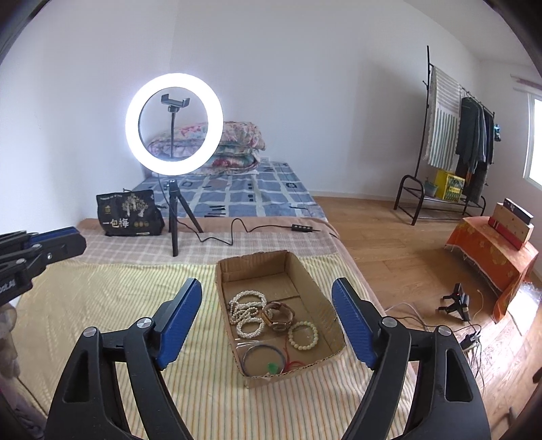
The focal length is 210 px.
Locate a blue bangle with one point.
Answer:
[265, 359]

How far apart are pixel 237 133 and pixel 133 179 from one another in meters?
0.677

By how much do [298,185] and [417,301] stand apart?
2.961 ft

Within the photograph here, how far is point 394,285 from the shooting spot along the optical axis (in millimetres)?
880

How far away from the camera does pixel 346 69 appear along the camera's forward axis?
1322mm

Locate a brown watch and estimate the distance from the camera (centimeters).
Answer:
[279,314], 37.3 centimeters

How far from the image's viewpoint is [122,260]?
1.535 ft

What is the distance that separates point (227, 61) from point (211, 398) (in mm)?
1905

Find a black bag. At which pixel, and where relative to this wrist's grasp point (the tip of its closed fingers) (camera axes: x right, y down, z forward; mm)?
(126, 214), offset (-445, -69, 424)

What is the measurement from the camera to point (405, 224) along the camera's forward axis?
149.6cm

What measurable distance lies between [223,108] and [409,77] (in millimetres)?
1836

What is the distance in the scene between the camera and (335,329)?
0.301 metres

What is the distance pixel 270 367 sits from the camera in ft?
0.901

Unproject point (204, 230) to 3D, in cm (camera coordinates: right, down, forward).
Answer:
(-19.8, 1.7, 63.7)

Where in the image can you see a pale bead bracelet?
[303,335]

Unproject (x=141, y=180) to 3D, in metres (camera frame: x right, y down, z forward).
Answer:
(-0.801, -0.281, 1.135)

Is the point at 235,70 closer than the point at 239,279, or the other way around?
the point at 239,279

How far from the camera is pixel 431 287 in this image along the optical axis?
0.840 meters

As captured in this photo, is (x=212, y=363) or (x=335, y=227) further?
(x=335, y=227)

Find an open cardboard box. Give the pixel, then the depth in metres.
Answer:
(325, 301), 0.338 metres

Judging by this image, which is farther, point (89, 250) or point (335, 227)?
point (335, 227)

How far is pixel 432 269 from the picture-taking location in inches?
38.39

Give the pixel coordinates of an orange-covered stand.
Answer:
(495,257)
